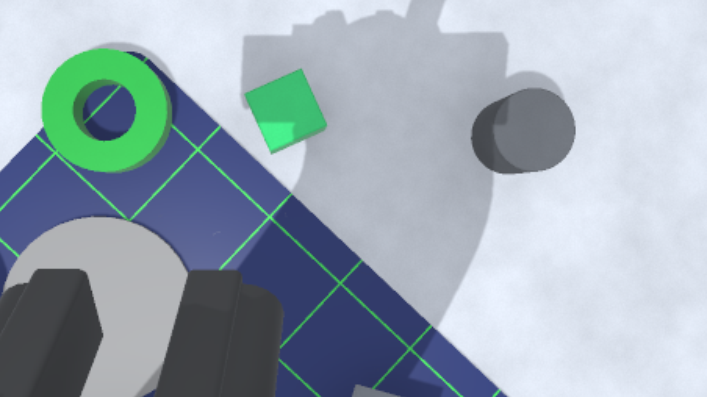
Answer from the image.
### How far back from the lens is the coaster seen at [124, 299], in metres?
0.398 metres

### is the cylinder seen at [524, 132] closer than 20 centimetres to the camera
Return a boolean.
False

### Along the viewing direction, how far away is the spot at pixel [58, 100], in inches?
15.0 inches

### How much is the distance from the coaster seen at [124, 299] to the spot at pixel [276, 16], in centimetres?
17.5 centimetres

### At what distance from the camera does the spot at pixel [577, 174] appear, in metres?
0.428 metres

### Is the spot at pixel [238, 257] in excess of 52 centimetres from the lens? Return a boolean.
False

